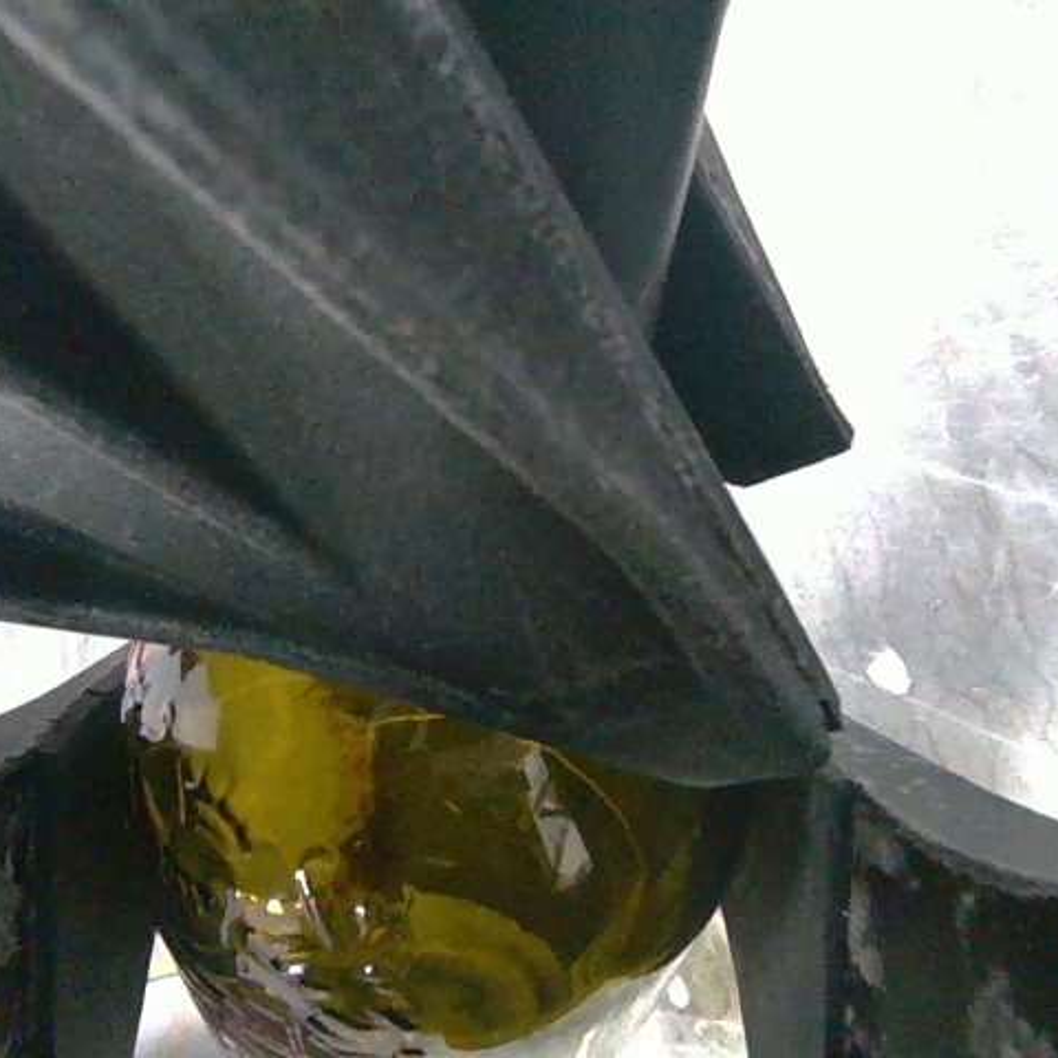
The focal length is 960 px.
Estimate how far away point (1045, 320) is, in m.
0.200
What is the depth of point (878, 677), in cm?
22.1
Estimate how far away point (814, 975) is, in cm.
9.2
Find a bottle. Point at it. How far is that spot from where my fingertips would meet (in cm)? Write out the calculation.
Where the fingertips would meet: at (456, 647), depth ~ 14.9 cm
Bottle: at (441, 882), depth ~ 8.5 cm
Forward = object depth - fingertip depth = 8.5 - 14.9 = -6.4 cm
Right of the fingertips ~ 0.1 cm
Down from the fingertips ~ 1.4 cm
Distance = sqrt(forward**2 + right**2 + down**2) = sqrt((-6.4)**2 + 0.1**2 + 1.4**2) = 6.6 cm
